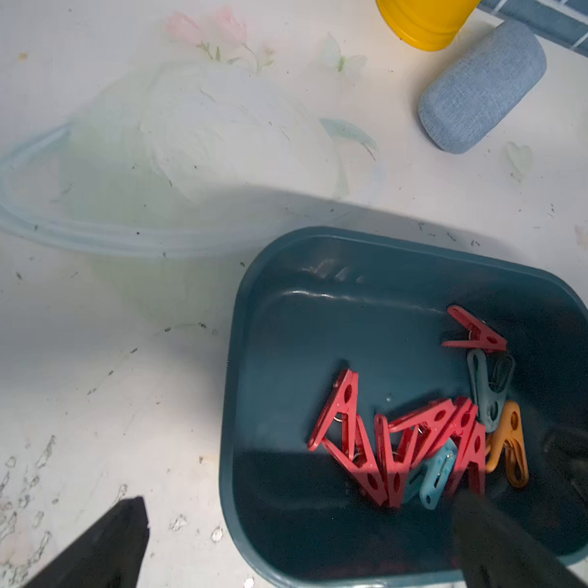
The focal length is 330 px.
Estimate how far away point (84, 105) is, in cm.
21.7
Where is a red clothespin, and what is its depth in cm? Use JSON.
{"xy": [484, 339], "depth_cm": 25.9}
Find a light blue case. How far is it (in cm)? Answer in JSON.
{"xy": [484, 84], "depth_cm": 27.4}
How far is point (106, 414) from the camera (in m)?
0.19
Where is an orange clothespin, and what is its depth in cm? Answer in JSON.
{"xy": [507, 439], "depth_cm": 25.2}
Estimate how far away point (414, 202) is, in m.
0.28
